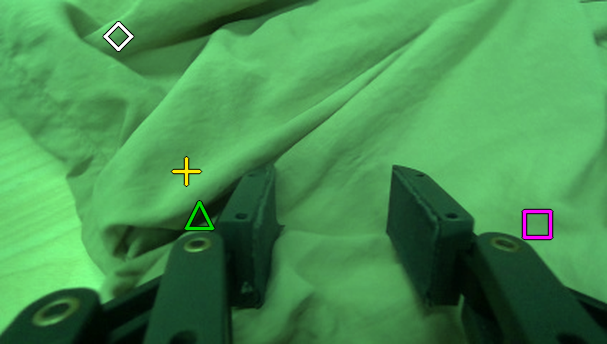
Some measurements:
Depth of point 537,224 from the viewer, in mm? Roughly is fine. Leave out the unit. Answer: 109
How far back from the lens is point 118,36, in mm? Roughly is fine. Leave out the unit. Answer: 149
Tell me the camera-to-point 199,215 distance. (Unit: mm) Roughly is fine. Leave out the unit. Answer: 104
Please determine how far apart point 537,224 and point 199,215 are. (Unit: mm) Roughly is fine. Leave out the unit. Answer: 118
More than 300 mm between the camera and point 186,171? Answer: Nope
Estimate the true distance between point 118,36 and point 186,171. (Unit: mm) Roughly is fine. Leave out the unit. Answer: 92
